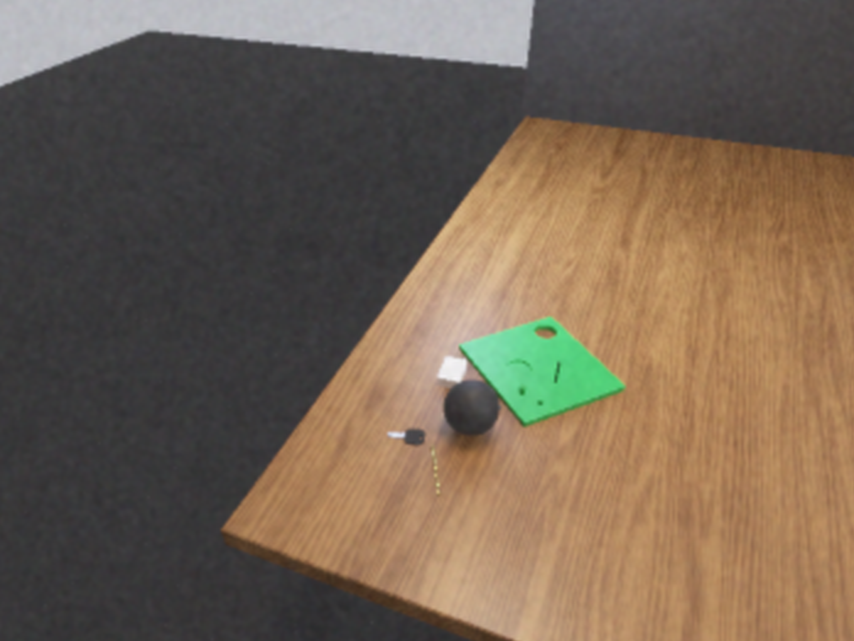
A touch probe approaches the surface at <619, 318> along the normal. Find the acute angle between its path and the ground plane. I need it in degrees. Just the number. 90
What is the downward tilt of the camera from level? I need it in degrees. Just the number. 37
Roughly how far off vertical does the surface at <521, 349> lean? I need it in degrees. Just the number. 89
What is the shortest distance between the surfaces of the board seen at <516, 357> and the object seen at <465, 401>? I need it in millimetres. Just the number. 30
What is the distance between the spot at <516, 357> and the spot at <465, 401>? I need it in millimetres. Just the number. 167
